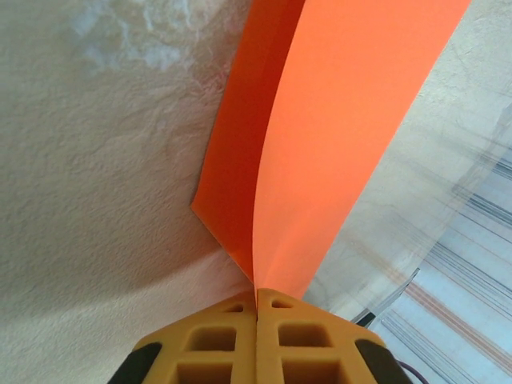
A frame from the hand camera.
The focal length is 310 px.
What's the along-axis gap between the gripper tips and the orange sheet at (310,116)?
~27 mm
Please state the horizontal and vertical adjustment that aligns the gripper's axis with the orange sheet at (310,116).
17 mm to the right, 50 mm up
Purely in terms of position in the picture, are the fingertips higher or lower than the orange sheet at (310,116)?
lower
